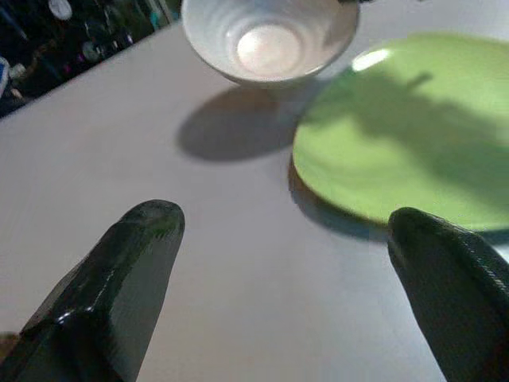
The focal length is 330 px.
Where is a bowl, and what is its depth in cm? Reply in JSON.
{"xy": [262, 43], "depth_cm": 33.3}
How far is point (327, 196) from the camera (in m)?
0.223
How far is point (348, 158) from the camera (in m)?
0.245
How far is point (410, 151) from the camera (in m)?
0.237
